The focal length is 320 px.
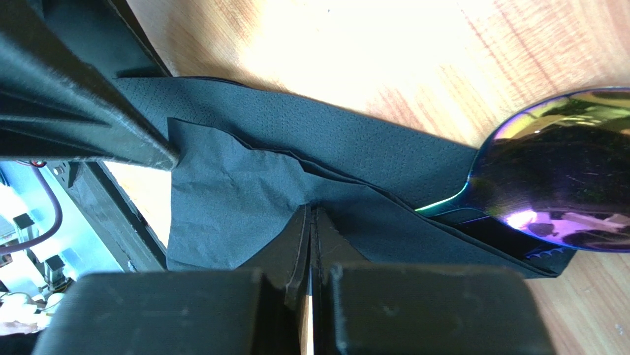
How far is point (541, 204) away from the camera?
0.277ft

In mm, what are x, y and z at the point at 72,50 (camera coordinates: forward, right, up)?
(141, -107, 56)

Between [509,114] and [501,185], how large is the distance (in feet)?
0.066

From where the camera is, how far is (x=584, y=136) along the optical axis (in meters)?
0.076

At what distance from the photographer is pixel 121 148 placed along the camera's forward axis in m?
0.141

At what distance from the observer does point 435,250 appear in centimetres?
11.7

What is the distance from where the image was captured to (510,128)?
87 millimetres

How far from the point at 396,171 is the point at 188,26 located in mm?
118

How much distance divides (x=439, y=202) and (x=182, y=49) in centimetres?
14.1

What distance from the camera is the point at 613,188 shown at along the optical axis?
2.92 inches

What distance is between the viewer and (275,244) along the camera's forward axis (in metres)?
0.099

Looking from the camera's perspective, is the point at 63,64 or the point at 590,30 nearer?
the point at 590,30

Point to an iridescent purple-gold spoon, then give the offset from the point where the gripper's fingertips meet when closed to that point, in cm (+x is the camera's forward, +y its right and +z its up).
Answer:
(566,177), offset (-7.0, 6.5, 1.7)

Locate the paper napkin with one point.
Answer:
[244,185]

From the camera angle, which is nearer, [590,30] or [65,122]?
[590,30]

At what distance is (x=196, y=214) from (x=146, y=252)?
188 mm

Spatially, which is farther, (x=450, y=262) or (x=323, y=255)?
(x=450, y=262)

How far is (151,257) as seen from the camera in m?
0.328

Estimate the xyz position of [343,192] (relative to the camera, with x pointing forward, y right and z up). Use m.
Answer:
(0.129, 0.013, -0.006)
